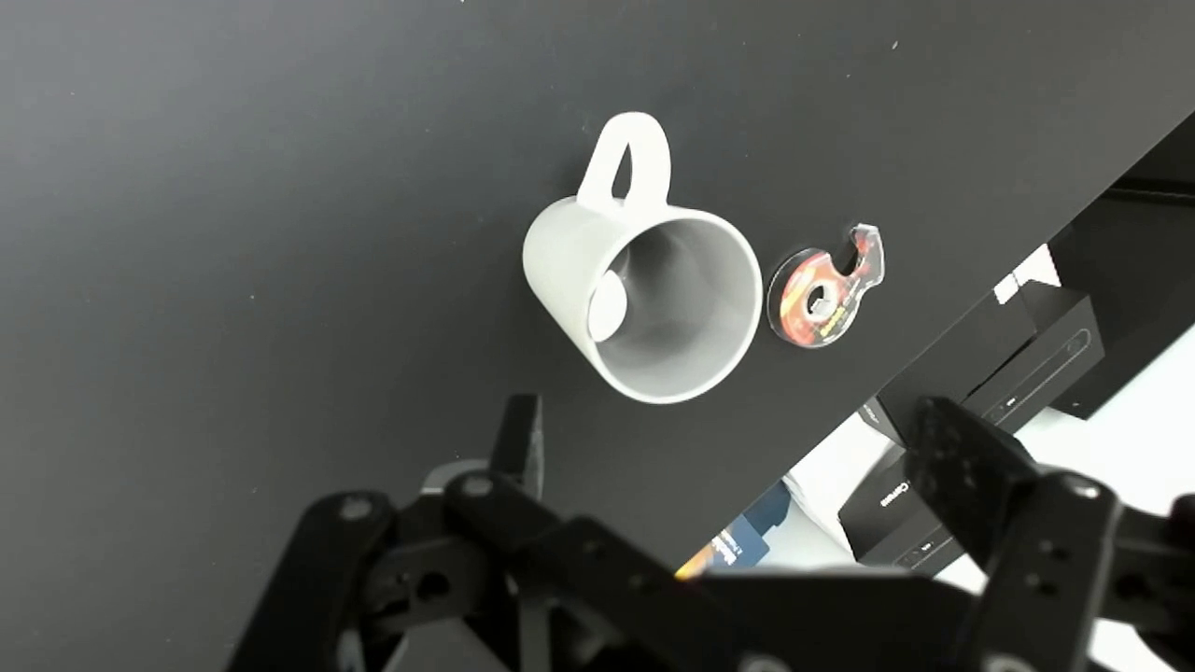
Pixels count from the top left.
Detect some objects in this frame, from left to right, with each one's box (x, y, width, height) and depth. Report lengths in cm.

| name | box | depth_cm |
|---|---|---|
| white mug | [523, 113, 240, 291] | 37.7 |
| black box | [838, 283, 266, 292] | 80.4 |
| black box | [859, 292, 177, 153] | 74.3 |

